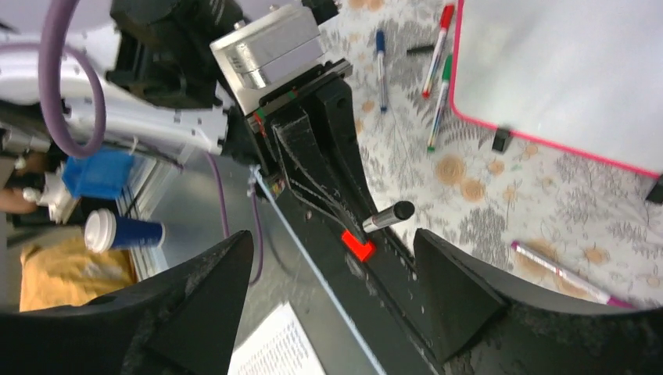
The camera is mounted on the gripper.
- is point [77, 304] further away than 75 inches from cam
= No.
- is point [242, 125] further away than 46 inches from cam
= No.
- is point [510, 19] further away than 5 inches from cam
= Yes.
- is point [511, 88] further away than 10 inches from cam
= Yes.
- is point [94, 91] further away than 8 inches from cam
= Yes.
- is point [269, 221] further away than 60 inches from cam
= No.
